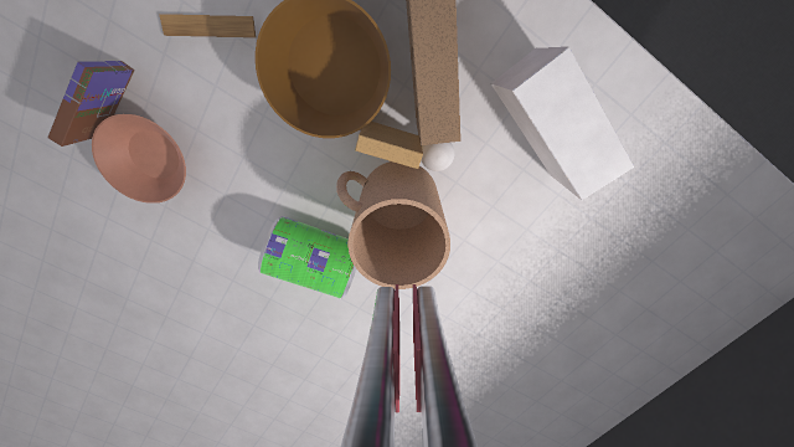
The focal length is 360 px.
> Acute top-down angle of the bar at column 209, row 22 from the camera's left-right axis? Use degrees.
1°
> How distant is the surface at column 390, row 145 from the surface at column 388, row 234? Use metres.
0.14 metres
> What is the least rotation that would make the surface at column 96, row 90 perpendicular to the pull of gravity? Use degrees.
90°
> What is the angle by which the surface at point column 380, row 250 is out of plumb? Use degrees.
0°
